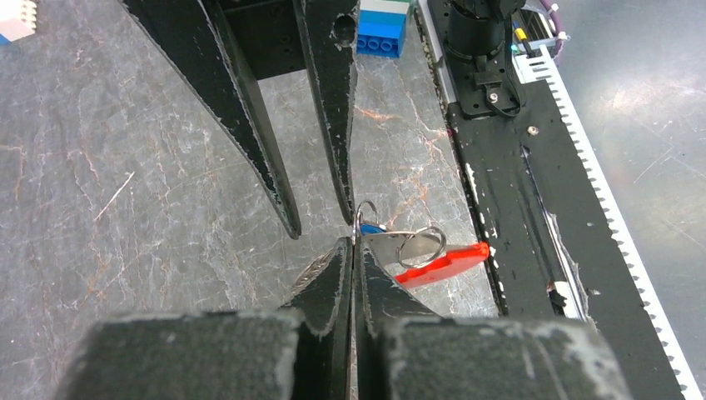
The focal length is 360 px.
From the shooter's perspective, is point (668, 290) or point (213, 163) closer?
point (668, 290)

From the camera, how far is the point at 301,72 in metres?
0.45

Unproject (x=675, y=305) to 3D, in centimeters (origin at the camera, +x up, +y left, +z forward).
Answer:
(-8.8, -26.9, 30.3)

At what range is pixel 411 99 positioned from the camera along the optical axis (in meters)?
0.41

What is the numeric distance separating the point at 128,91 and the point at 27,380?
34.4 centimetres

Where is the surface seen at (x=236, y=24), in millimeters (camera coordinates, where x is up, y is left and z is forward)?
(64, 44, 129)

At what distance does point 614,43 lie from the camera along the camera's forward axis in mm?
407

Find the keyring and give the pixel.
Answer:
(420,244)

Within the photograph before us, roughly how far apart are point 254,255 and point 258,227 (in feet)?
0.10

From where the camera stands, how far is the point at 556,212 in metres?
0.34

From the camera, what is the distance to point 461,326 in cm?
3.2

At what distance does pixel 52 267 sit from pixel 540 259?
508mm

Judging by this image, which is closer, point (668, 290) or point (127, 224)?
point (668, 290)

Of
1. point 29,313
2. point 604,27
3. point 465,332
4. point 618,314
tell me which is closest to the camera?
point 465,332

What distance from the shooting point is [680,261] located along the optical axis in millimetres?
315

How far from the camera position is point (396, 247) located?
0.15 m

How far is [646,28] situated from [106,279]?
660mm

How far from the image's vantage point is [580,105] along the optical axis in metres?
0.38
